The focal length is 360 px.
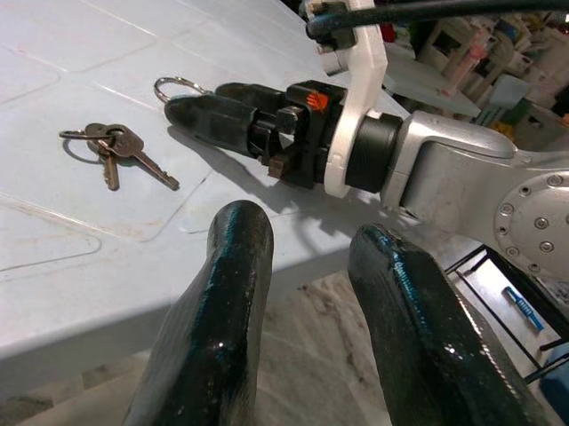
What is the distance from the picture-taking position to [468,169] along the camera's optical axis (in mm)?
172

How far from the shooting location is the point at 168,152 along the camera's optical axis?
8.59 inches

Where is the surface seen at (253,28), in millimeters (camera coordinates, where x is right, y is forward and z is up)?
(-40, 437, 219)

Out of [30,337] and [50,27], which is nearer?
[30,337]

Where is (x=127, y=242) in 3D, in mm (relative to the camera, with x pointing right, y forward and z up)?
(-73, 166, -14)

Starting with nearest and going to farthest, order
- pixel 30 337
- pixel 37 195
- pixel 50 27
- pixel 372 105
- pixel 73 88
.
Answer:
pixel 30 337, pixel 37 195, pixel 372 105, pixel 73 88, pixel 50 27

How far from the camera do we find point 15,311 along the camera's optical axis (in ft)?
0.423

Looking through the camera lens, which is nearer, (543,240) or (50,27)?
(543,240)

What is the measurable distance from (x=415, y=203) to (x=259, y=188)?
0.092 meters

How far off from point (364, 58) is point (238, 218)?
124 millimetres

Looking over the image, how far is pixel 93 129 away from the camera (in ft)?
0.644

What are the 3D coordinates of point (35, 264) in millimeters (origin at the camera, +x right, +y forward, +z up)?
(-99, 142, -21)

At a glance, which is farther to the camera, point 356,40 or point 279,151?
point 279,151

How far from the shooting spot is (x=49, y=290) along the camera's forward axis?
138 millimetres

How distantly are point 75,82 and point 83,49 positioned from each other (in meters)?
0.047

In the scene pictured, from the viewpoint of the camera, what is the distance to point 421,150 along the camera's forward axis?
181mm

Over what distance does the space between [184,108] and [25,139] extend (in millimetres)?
81

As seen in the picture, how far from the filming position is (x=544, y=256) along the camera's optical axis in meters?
0.171

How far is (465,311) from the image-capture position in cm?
6.3

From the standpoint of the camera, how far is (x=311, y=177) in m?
0.213

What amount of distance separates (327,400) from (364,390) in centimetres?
11.4

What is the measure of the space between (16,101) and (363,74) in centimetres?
18.5

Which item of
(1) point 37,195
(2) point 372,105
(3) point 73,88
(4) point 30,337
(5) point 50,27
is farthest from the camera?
(5) point 50,27
